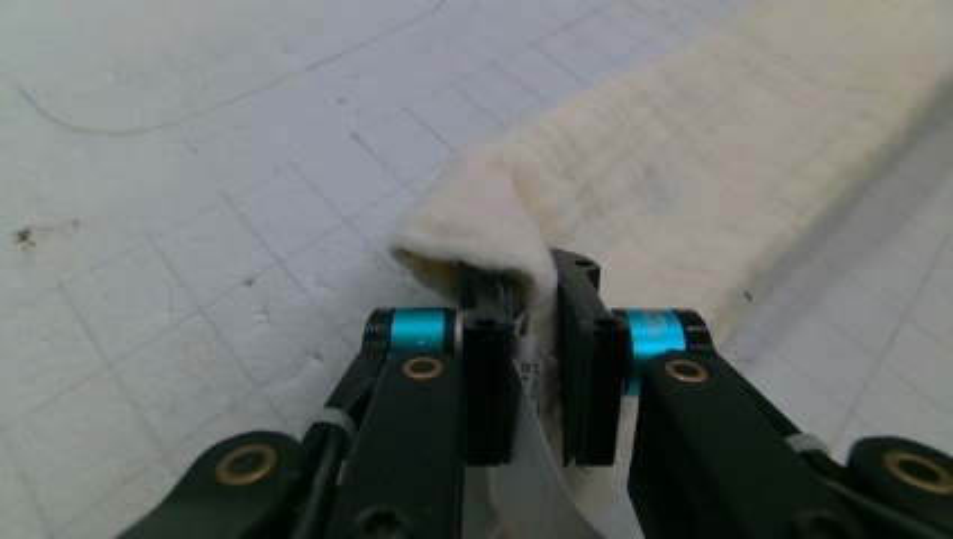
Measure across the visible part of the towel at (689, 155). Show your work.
Physical span: about 7.3 cm
Edge pixels: (637, 70), (769, 286)
Span in the image = sqrt((769 - 637)^2 + (286 - 70)^2) = 253 px
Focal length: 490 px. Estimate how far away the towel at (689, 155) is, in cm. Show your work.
Distance = focal length * physical span / span in the image = 490 * 7.3 / 253 = 14.1 cm
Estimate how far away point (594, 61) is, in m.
0.176
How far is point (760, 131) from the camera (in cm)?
14.1
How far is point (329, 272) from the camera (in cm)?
11.8
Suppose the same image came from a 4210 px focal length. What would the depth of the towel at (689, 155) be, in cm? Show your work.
Distance = focal length * physical span / span in the image = 4210 * 7.3 / 253 = 121.5 cm
